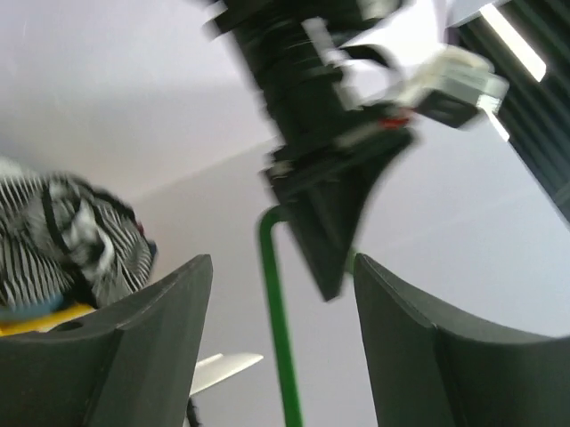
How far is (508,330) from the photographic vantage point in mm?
72

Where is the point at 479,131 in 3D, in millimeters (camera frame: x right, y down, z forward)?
(459, -204, 820)

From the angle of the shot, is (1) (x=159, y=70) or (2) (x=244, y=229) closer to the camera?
(1) (x=159, y=70)

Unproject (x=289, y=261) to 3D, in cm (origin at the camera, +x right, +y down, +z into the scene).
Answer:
(0.9, 10.6, 83.3)

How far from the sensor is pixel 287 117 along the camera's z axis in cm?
22.6

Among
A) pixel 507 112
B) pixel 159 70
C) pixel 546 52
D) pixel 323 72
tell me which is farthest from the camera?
pixel 507 112

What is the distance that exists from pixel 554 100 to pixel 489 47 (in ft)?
2.125

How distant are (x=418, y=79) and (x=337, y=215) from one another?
98 mm

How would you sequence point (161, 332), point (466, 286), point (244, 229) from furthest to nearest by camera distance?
point (244, 229)
point (466, 286)
point (161, 332)

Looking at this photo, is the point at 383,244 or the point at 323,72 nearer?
the point at 323,72

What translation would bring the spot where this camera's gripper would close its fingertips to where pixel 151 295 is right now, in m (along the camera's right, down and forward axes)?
(-0.035, 0.003, -0.053)

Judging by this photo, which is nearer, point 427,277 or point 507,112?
point 427,277

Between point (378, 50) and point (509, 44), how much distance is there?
2803 mm

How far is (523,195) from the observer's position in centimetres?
75.0

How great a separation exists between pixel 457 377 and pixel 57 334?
0.073 m

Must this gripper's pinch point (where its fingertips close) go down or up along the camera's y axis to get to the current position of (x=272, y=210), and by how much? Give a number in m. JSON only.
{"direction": "up", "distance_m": 0.024}

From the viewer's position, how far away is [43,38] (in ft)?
1.796

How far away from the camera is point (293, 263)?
0.830m

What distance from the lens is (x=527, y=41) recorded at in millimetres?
2230

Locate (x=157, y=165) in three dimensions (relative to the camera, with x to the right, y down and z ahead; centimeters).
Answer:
(-32.7, -13.2, 88.9)

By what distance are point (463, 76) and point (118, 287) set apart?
1.930 feet

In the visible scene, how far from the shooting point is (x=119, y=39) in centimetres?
58.6

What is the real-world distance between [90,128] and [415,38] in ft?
2.440

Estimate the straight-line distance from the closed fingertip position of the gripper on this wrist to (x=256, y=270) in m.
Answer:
0.709

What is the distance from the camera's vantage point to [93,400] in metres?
0.062

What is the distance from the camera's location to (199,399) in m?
0.779

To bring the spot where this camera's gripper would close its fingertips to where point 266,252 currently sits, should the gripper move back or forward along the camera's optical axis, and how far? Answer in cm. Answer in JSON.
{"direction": "forward", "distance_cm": 8.6}
